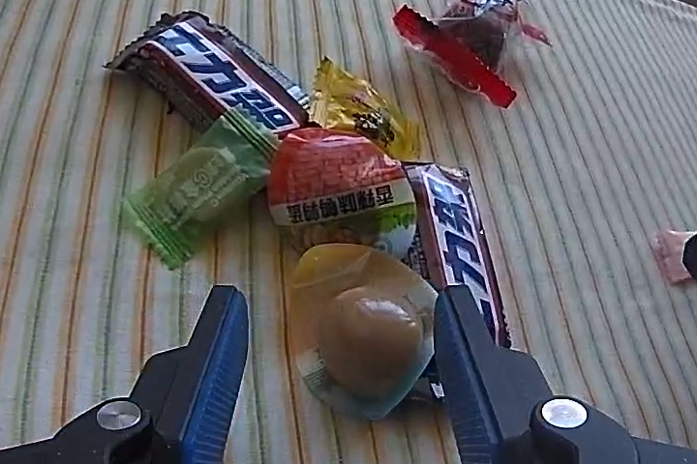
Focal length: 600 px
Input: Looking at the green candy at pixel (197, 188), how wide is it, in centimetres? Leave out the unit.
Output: 2.2
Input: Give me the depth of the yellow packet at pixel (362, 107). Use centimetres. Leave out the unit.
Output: 19.2
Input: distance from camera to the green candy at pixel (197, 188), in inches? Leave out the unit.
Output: 6.4
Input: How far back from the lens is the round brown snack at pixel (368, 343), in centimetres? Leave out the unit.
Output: 13.6
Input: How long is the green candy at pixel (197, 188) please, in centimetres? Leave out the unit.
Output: 4.8
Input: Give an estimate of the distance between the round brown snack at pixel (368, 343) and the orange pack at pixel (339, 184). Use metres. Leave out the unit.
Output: 0.044
